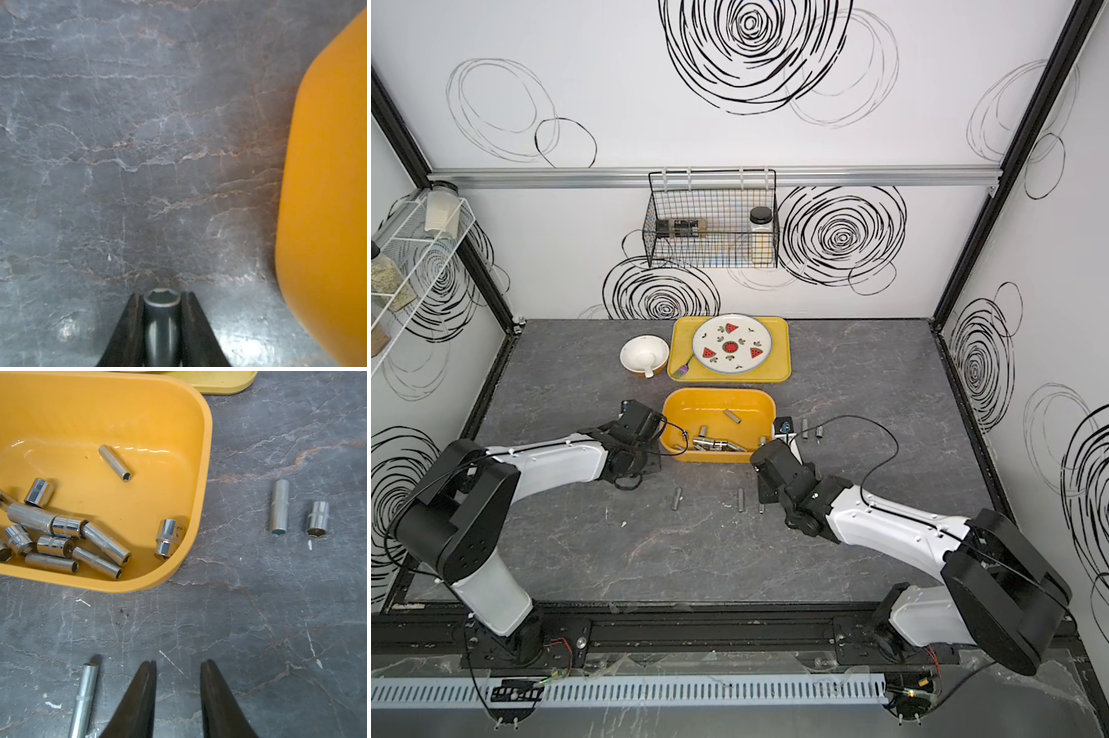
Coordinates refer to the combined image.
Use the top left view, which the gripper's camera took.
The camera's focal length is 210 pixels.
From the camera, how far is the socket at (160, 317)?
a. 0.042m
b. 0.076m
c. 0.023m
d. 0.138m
b.

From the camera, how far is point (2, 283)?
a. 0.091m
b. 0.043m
a.

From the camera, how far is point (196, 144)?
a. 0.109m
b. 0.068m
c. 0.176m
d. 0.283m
a.

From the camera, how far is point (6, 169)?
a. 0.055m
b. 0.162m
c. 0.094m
c.

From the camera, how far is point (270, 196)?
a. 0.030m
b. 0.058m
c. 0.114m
c.

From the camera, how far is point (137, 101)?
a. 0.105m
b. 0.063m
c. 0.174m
a.

